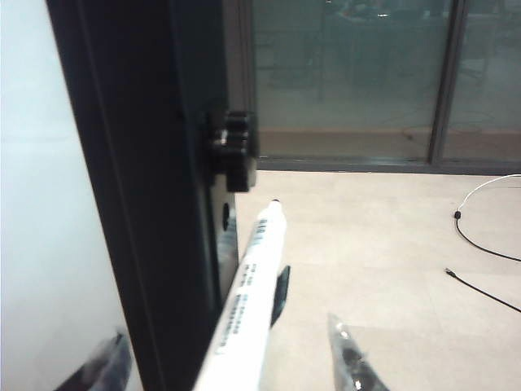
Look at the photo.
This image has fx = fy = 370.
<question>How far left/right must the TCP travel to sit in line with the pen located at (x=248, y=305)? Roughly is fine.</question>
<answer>4 mm right.</answer>
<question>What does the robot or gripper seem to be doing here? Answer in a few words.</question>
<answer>Handling a white marker beside a whiteboard</answer>
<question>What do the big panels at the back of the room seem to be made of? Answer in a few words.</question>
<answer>Glass in dark frames</answer>
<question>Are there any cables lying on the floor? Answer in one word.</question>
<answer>Yes</answer>
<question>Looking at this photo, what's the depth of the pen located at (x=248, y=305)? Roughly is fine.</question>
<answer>About 109 mm.</answer>
